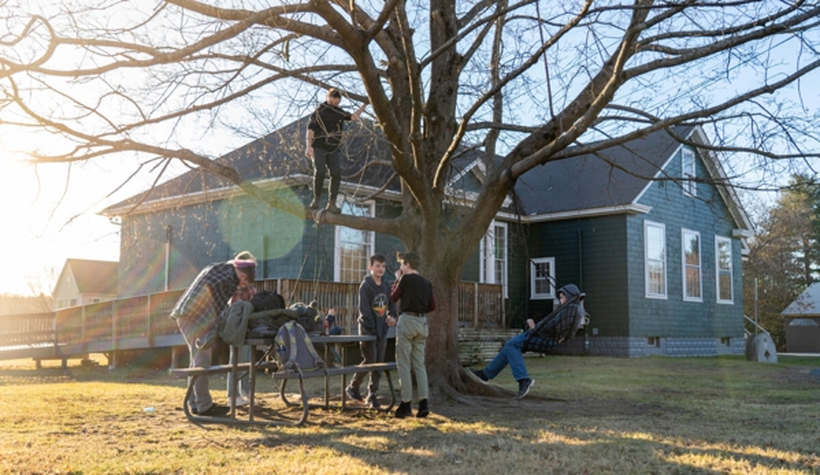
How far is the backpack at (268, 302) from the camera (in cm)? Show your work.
Edges: (250, 302), (283, 298)
Physical size ≈ 34.4 cm
Apparent size = √((283 - 250)² + (302 - 298)²) = 33 px
Focal length ≈ 770 px
Distance from the camera = focal length · physical size / apparent size = 770 · 34.4 / 33 = 802.7 cm
